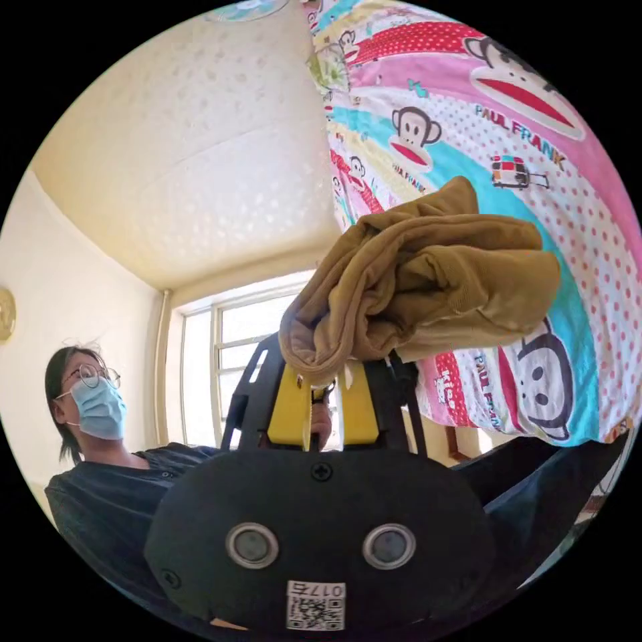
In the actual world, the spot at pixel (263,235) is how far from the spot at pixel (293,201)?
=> roughly 0.45 metres
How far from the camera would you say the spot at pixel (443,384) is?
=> roughly 0.46 metres
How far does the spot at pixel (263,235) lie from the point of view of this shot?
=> roughly 1.61 metres
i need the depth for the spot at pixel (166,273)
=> roughly 1.66 metres
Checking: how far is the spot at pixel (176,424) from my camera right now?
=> roughly 1.56 metres
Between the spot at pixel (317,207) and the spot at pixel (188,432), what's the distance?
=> roughly 2.78 metres
